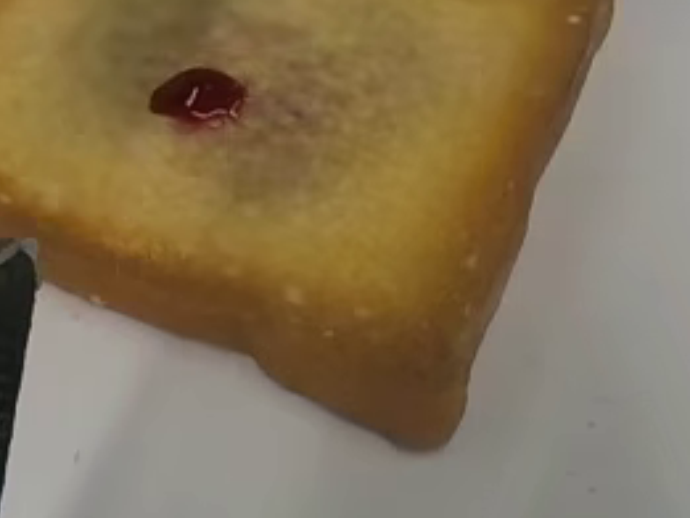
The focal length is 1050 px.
Query: From the camera's point of view, which is nearer: the spot at pixel column 577, row 440 or the spot at pixel column 196, row 9?
Result: spot at pixel column 577, row 440
Query: Need depth of the spot at pixel column 350, row 318 from the camera. Use mm. Leave out the unit.
Result: 180
Query: How far back from the lens is the spot at pixel column 77, row 395 (mm)? Leave out the unit.
Result: 196
Query: What depth does the camera see the spot at pixel column 450, row 352 at (mm)? Leave out the unit.
Result: 180
Query: From the camera, how far is the spot at pixel column 635, row 88 (mm)? Leave out the unit.
Result: 235
Query: How far away from the viewer does the spot at pixel column 186, row 188 sit (mm)? Leave out the unit.
Result: 199
Query: what's the real distance the spot at pixel column 196, row 9 to the spot at pixel column 350, row 318
Use mm. Leave out the unit.
Result: 87
